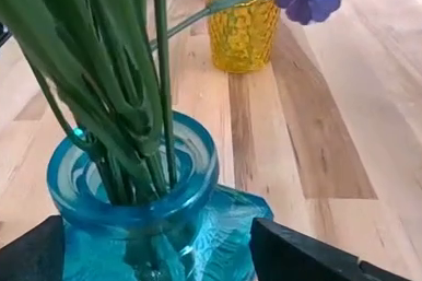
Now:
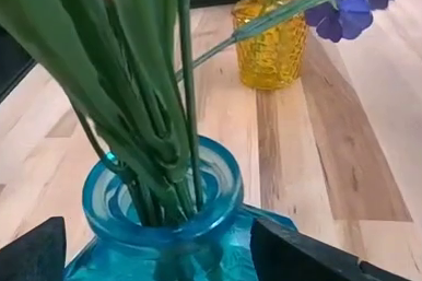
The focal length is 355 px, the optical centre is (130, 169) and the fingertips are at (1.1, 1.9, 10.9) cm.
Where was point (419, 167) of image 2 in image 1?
[382, 148]
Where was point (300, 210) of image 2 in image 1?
[272, 190]
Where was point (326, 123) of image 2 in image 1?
[296, 105]
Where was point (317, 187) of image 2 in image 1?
[289, 167]
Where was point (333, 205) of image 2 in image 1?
[304, 184]
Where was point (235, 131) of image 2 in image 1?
[208, 114]
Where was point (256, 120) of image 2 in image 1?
[228, 103]
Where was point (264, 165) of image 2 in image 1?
[237, 147]
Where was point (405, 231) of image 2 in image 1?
[370, 208]
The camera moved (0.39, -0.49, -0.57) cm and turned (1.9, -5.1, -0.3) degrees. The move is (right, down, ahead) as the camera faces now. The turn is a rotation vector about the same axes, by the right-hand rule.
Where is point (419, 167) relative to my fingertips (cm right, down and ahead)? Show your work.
In image 1: (382, 148)
Lens distortion: small, but there's too little parallax to triangulate reliably
Depth ≈ 24.2 cm
Right of the camera ≈ 19.9 cm
Down from the camera ≈ -0.1 cm
From the fingertips = (right, down, depth) - fingertips = (19.9, -0.1, 24.2) - (1.1, 1.9, 10.9) = (18.8, -2.0, 13.3) cm
Between the fingers? no
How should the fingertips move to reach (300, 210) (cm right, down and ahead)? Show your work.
In image 1: (272, 190)
Lens distortion: small
Without the rotation = (272, 190) rotated by (-1.9, 5.1, 0.3) degrees = (310, 204)
Disparity in x = 310 - 300 = 10 px
Pixels from centre = 310 - 130 = 180 px
Depth = (focal length · move right - pixels from centre · move ahead) / disparity = (355 · 0.39 - 180 · (-0.57)) / 10 = (138.45 - (-102.6)) / 10 = 241.05 / 10 = 24.1 cm
Right of the camera = (x - centre x) · depth / focal length = (300 - 130) · 24.1 / 355 = 11.5 cm
Down from the camera = (y - centre y) · depth / focal length = (210 - 169) · 24.1 / 355 = 2.8 cm
From the fingertips = (right, down, depth) - fingertips = (11.5, 2.8, 24.1) - (1.1, 1.9, 10.9) = (10.4, 0.9, 13.2) cm
Between the fingers? no
